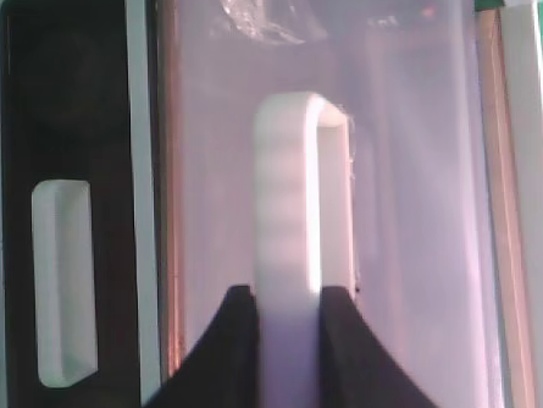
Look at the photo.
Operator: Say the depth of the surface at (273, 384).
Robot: Approx. 0.103 metres
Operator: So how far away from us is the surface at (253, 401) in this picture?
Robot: Approx. 0.099 metres
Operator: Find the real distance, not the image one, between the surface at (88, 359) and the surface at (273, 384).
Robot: Approx. 0.228 metres
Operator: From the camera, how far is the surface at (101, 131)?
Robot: Approx. 0.317 metres
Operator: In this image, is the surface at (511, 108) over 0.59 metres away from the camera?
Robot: No
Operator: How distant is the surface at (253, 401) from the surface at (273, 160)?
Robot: Approx. 0.040 metres
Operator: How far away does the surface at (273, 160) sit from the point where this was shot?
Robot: Approx. 0.108 metres
